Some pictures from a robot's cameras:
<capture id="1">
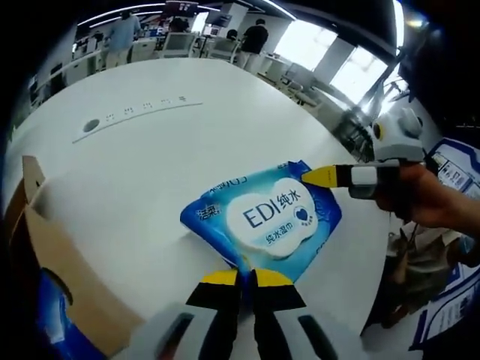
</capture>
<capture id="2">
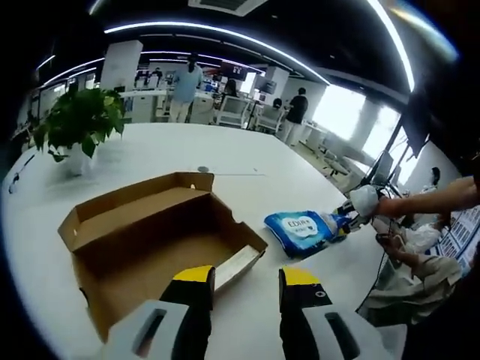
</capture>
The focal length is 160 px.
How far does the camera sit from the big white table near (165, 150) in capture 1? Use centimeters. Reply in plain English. 20.0 centimetres or so.
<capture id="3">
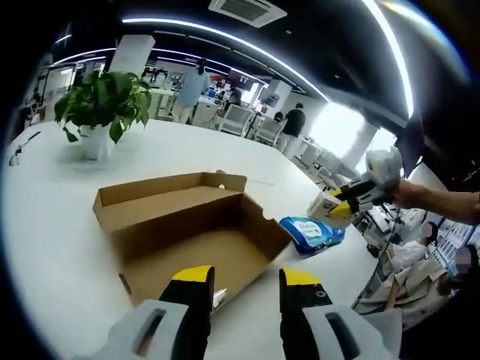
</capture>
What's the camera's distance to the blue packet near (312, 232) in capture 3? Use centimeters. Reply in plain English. Roughly 43.3 centimetres from the viewpoint.
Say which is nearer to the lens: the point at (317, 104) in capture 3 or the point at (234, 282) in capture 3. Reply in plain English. The point at (234, 282) in capture 3 is the nearer one.
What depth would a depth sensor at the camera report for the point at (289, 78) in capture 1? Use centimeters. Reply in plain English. The depth is 300.5 centimetres.
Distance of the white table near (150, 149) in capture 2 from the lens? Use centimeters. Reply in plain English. I'd estimate 53.9 centimetres.
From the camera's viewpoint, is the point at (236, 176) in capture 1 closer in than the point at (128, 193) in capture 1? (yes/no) no
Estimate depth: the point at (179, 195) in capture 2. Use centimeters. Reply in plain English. 31.1 centimetres from the camera.
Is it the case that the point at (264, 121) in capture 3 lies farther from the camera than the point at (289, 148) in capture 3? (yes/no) no
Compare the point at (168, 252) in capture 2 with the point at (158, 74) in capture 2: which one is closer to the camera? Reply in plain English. The point at (168, 252) in capture 2 is closer to the camera.
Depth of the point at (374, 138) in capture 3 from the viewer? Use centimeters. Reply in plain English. Approximately 304.7 centimetres.
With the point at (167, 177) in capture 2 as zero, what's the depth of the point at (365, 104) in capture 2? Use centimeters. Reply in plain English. About 247.7 centimetres further away.
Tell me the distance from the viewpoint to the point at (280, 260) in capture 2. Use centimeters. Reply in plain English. Its depth is about 33.4 centimetres.
